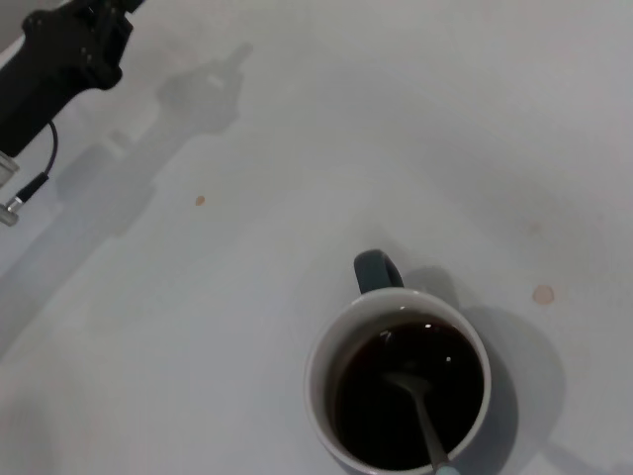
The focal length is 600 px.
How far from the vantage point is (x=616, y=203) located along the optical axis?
0.33 meters

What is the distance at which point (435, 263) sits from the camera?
1.140ft

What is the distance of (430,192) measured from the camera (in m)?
0.37

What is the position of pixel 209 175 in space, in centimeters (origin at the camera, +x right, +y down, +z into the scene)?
(-8.3, -4.7, 43.7)

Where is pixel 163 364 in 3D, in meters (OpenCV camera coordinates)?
(-0.101, 0.079, 0.379)

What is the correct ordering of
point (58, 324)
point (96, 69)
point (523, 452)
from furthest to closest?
1. point (58, 324)
2. point (96, 69)
3. point (523, 452)

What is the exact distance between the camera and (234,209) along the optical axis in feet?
1.36

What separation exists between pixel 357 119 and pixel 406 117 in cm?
3.4

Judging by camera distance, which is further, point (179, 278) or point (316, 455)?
point (179, 278)

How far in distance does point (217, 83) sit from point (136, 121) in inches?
2.90

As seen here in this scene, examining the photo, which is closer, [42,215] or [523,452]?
[523,452]

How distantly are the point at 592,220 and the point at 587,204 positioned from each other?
10 mm

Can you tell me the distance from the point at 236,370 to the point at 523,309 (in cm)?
16.9

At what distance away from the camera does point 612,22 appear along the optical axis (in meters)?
0.38

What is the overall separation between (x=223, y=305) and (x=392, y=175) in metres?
0.14

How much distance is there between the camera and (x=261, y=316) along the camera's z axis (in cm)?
37.1

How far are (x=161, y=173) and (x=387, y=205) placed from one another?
18.3cm

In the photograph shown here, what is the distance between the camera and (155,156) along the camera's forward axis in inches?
18.31

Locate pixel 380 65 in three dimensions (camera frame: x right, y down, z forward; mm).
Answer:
(40, -124, 429)

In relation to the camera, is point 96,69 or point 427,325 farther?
point 96,69

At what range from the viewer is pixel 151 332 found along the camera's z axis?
1.290 ft

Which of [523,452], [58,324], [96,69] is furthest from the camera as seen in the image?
[58,324]

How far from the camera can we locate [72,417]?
1.263 ft
